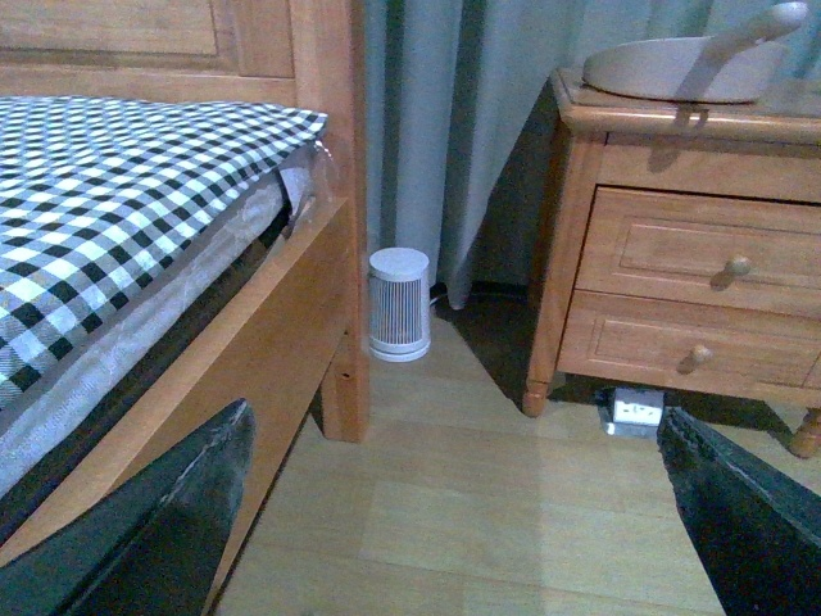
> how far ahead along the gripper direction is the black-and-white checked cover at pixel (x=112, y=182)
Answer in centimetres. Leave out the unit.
21.7
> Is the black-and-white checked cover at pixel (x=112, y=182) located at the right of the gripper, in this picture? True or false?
False.
